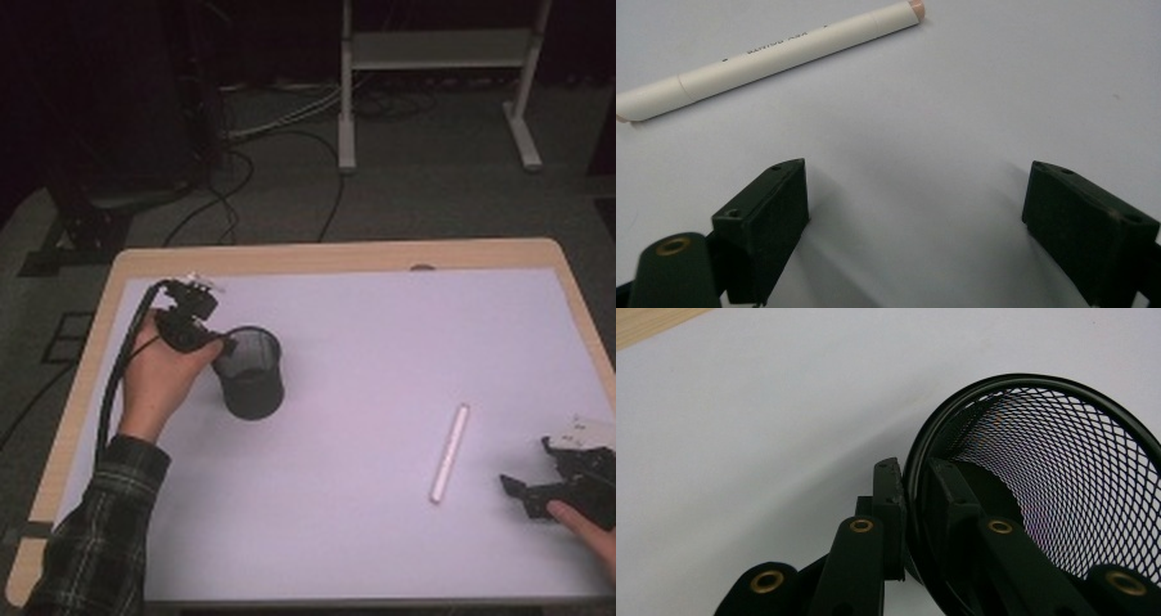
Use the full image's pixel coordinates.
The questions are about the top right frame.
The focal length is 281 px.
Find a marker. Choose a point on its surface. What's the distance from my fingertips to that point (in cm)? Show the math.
Where the fingertips would meet: at (909, 170), depth ≈ 11.2 cm
Marker: at (770, 54), depth ≈ 12.7 cm
Ahead = object depth - fingertip depth = 12.7 - 11.2 = 1.5 cm
Right of the fingertips ≈ -6.2 cm
Down from the fingertips ≈ -5.2 cm
Distance = √(ahead² + right² + down²) = √(1.5² + (-6.2)² + (-5.2)²) = 8.2 cm
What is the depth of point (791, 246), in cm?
7.7
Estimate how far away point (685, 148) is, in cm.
11.5
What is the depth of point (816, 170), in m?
0.110
